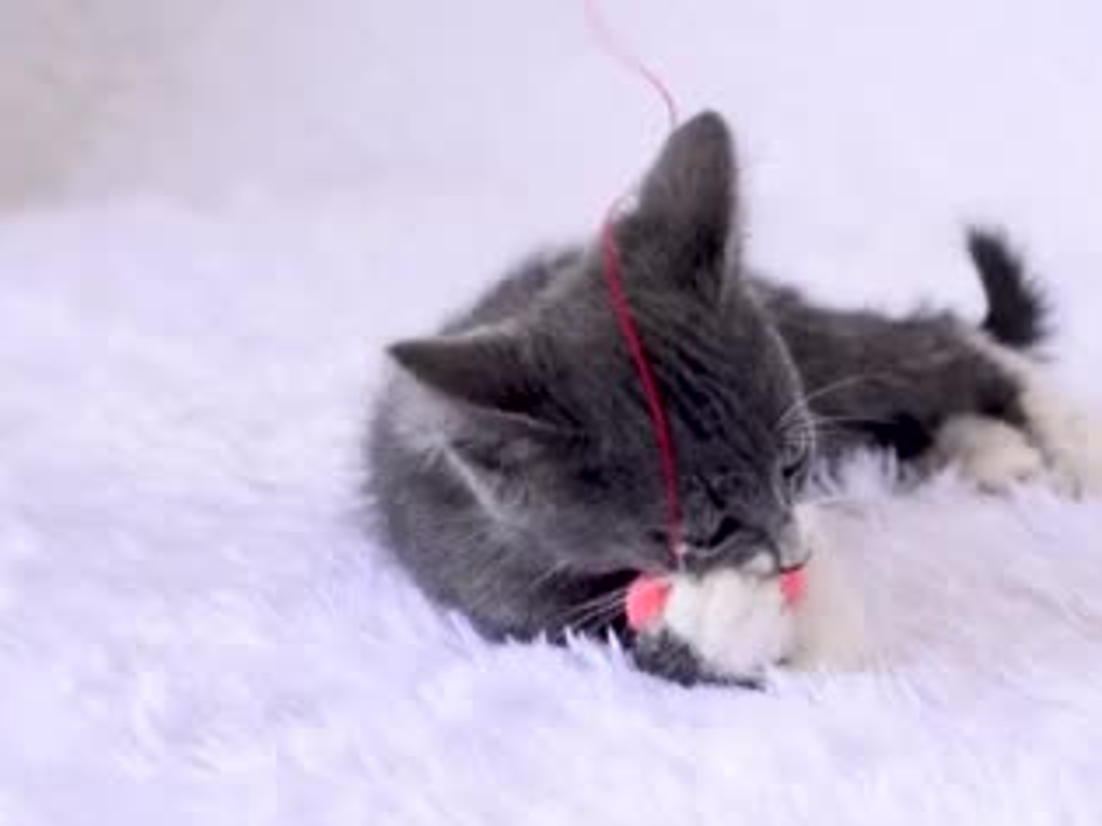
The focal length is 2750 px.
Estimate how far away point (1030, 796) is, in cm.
61.9
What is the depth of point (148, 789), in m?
0.635
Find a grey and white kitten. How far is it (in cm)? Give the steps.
Pixel: (739, 407)
Edges: (369, 484), (1033, 365)
Size in pixels = √((1033 - 369)² + (484 - 365)²) = 675 px
True size ≈ 17.0 cm
Depth = focal length × true size / size in pixels = 2750 × 17.0 / 675 = 69.3 cm
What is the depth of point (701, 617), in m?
0.674
